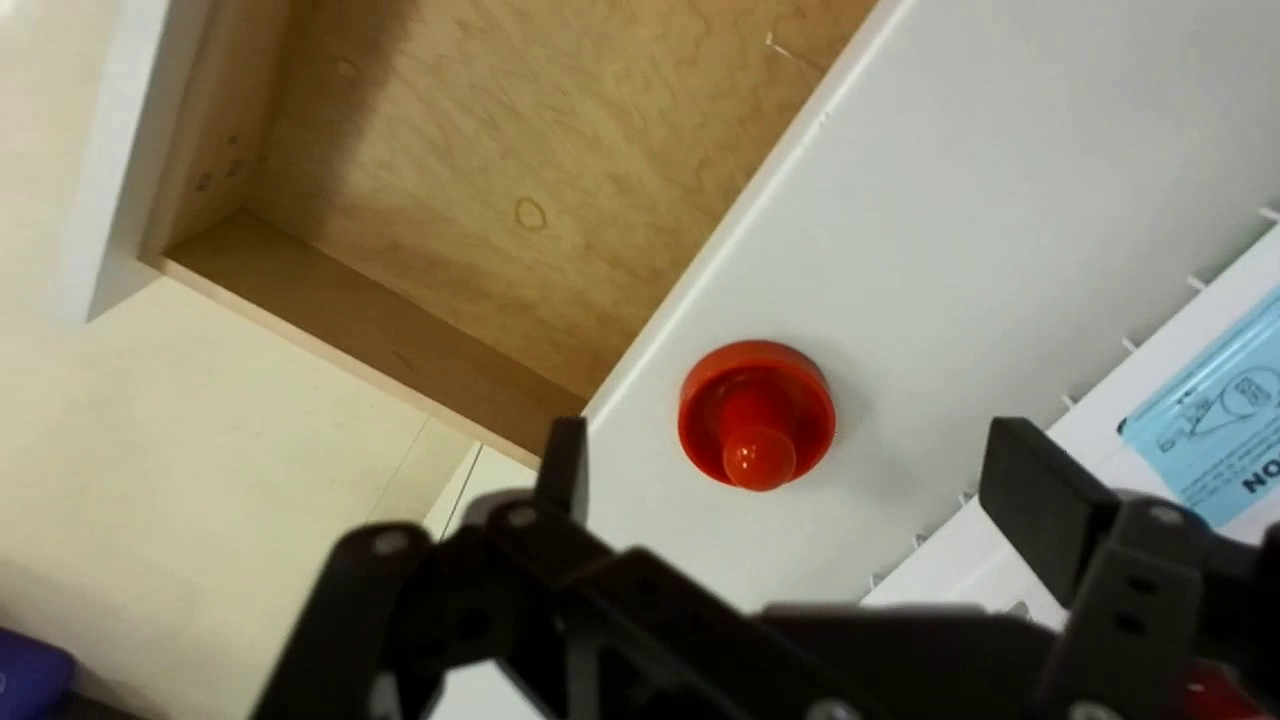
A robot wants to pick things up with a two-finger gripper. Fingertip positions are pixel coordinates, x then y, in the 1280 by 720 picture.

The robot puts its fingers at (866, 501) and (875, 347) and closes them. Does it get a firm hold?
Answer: No

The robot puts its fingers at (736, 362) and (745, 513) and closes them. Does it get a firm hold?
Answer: Yes

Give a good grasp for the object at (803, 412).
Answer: [[669, 432], [841, 393]]

